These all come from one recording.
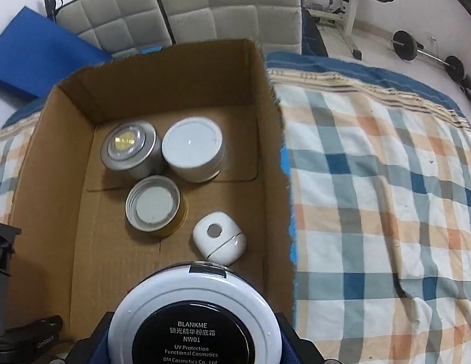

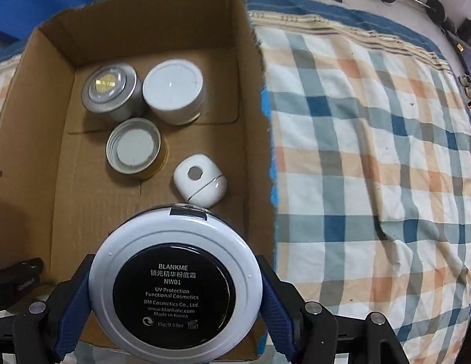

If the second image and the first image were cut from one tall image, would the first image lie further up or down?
up
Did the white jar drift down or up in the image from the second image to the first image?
down
